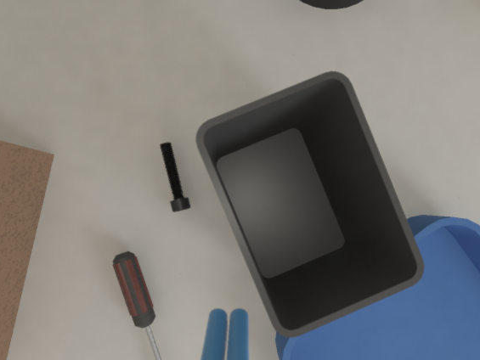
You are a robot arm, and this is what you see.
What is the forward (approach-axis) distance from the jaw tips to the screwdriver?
3 inches forward.
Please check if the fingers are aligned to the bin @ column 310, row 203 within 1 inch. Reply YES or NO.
NO.
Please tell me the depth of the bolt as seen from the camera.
About 8 inches.
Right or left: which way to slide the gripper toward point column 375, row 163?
Easy: right.
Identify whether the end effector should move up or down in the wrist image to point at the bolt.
Up, in the image.
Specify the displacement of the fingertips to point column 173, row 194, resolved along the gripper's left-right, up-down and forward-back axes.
2 inches to the left, 0 inches up and 5 inches forward, gripper frame.
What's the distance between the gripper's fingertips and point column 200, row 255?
It measures 5 inches.
